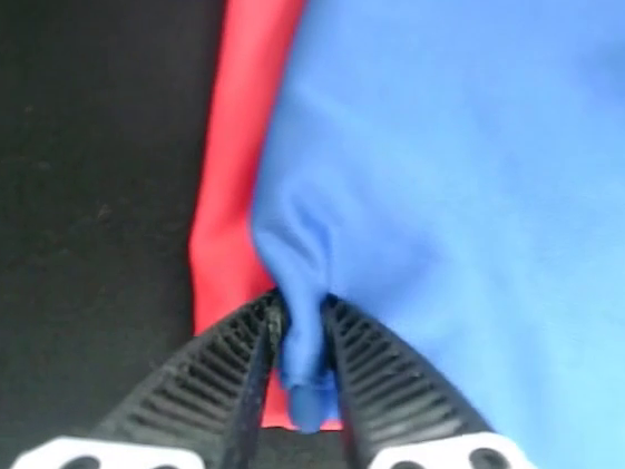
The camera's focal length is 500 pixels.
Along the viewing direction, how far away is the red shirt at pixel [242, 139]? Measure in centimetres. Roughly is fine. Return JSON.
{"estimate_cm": 14}
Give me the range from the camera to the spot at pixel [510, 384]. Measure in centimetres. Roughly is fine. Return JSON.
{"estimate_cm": 15}
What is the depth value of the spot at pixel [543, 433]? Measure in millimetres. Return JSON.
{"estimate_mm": 154}
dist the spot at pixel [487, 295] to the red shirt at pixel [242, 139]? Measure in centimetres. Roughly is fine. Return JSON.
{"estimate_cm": 8}
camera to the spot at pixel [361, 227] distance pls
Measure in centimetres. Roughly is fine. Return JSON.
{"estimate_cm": 14}
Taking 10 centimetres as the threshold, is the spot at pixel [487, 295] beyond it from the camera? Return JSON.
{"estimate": true}
